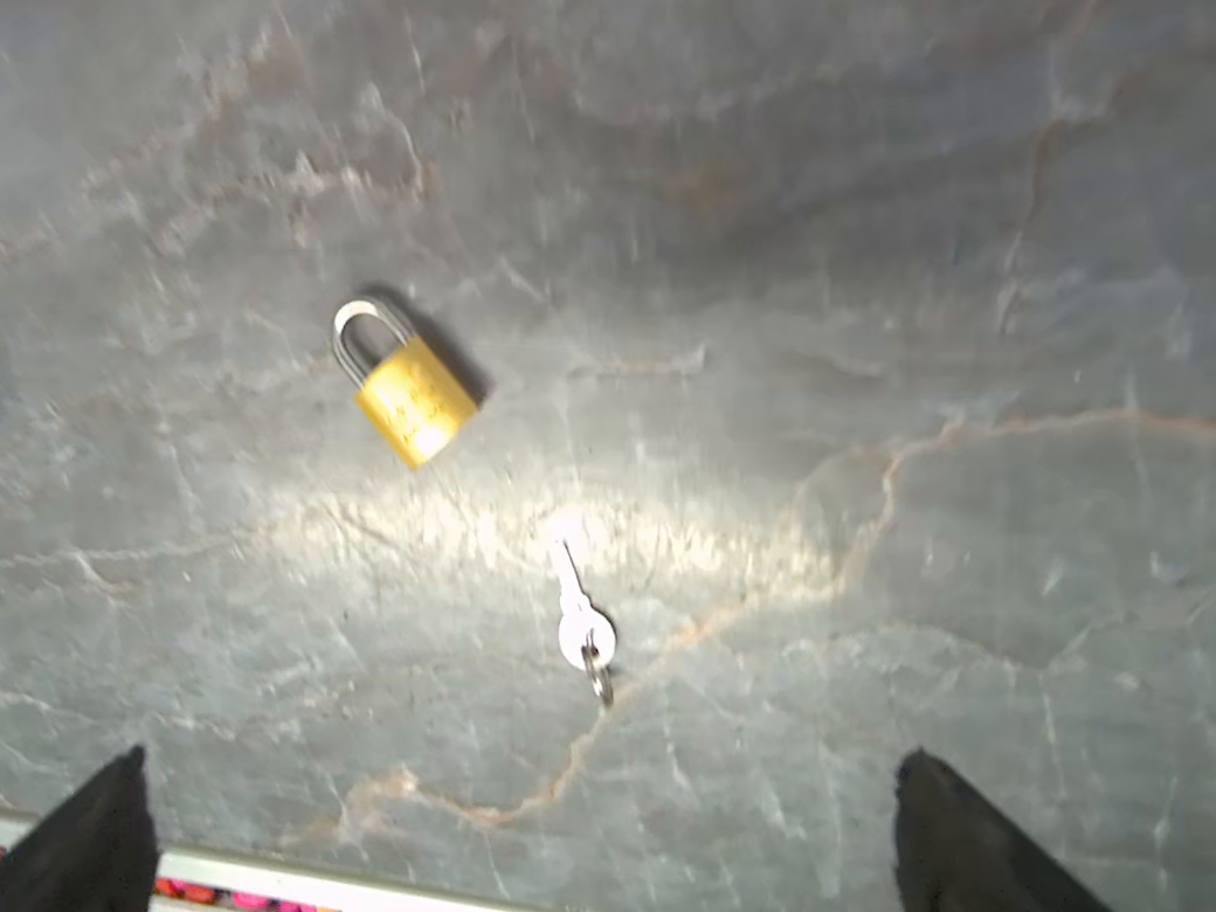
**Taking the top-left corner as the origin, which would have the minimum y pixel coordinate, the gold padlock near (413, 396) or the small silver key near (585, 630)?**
The gold padlock

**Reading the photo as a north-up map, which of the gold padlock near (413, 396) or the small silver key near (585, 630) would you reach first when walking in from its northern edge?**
The gold padlock

